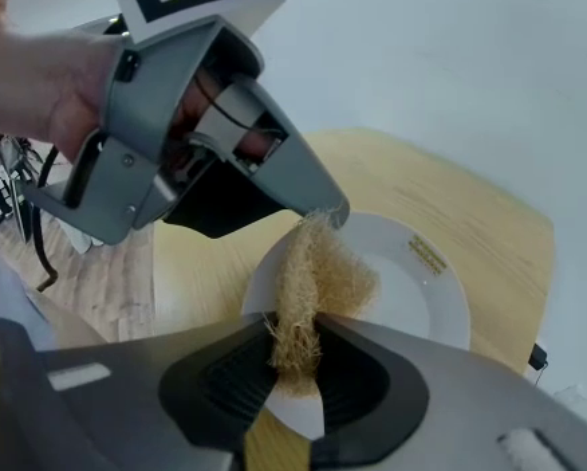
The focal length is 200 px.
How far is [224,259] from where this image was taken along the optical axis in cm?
18.9

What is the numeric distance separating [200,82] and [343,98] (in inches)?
27.32

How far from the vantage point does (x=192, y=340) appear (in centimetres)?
7.0

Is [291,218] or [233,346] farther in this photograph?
[291,218]

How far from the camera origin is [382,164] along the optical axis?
34.7 cm

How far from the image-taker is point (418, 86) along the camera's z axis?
36.4 centimetres

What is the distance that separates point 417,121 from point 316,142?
0.273 m

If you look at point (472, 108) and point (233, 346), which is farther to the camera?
point (472, 108)

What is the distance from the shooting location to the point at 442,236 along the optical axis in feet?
0.686

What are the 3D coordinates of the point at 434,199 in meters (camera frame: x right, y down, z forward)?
(0.215, -0.051, 0.265)

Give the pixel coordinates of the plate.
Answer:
(417, 283)

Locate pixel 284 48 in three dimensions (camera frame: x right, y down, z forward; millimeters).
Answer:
(-47, -883, 732)

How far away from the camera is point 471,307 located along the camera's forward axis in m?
0.144

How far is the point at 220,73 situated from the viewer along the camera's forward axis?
0.226ft

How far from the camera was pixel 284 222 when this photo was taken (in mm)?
228

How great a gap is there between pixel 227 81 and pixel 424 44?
54.2 cm

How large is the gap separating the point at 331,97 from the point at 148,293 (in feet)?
4.363

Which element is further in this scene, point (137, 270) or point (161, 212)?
point (137, 270)
